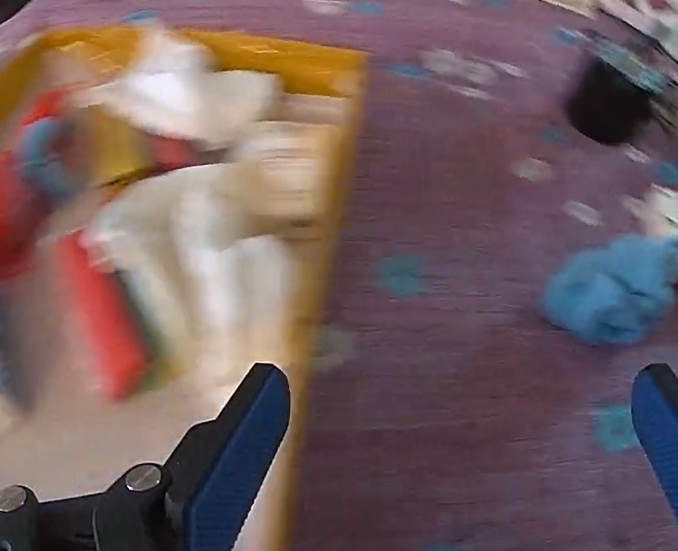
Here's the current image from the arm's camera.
how far away is point (270, 318) from the camera in this shot
Answer in mm. Just the number. 176
the depth at point (247, 197)? Answer in mm. Just the number. 226
Tell me the distance from the viewpoint to point (315, 74). Answer in mm. Just the number. 285
Point (531, 146) is it farther from camera than point (416, 433)? Return a boolean. True
